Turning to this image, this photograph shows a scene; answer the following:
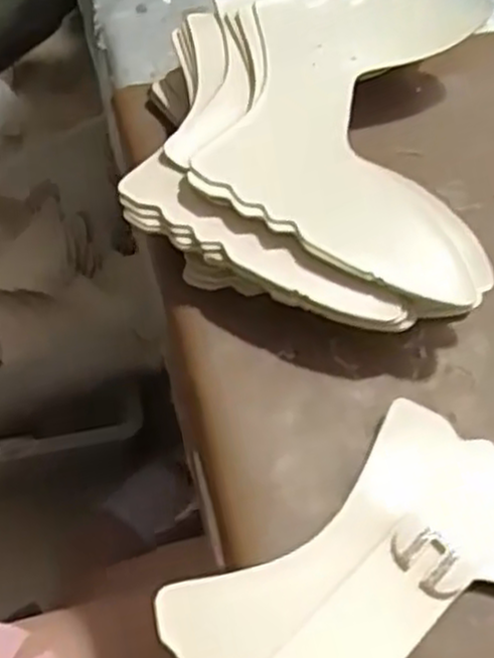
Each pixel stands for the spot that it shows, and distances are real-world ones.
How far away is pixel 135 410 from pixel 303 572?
0.611m

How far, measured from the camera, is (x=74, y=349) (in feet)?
2.819

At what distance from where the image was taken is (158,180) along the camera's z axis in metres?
0.382

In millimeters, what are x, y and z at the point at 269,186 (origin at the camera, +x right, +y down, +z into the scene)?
(11, -69, 371)

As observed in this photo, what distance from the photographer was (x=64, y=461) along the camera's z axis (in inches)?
36.49

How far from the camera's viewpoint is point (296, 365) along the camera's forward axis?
1.246 ft

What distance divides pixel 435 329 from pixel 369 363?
3.9 centimetres

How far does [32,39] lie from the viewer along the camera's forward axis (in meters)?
1.443

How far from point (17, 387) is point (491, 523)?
634 millimetres

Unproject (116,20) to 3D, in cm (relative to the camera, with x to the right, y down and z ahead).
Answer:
(-8.9, -20.9, 49.9)

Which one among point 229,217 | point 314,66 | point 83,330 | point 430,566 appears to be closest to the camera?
point 430,566

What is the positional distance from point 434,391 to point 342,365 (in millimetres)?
43

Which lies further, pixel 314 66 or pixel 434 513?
pixel 314 66

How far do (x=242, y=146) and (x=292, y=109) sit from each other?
0.121 feet

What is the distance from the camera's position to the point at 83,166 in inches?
36.28

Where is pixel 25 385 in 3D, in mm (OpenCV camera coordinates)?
(-245, 60, 872)

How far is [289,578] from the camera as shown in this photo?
32.6 centimetres

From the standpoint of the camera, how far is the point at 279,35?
0.419 meters

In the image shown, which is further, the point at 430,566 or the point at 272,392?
the point at 272,392

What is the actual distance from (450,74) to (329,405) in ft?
0.797

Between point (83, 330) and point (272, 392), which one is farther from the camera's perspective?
point (83, 330)

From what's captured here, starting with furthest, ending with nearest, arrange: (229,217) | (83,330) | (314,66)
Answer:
(83,330), (314,66), (229,217)

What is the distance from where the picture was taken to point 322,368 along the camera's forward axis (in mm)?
381
